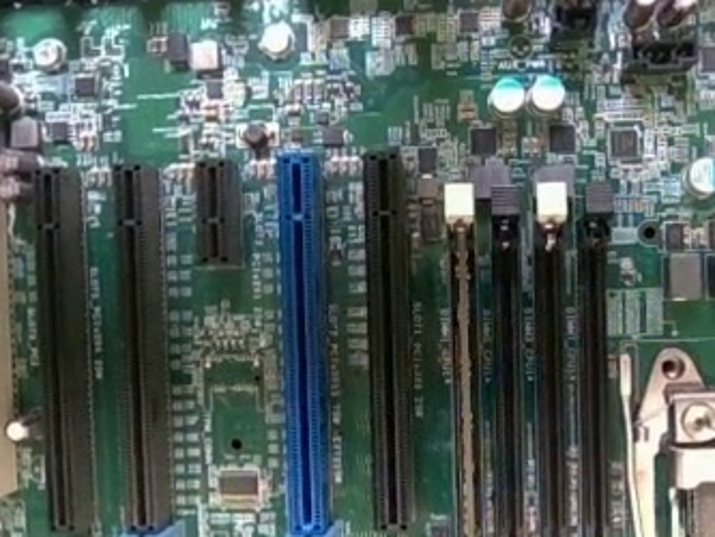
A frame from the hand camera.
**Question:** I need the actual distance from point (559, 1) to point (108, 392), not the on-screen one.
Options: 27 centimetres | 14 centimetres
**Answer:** 14 centimetres

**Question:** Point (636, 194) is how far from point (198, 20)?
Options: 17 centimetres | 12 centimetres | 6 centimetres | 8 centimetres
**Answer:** 12 centimetres

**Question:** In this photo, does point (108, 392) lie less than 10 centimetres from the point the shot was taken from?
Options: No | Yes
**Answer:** No

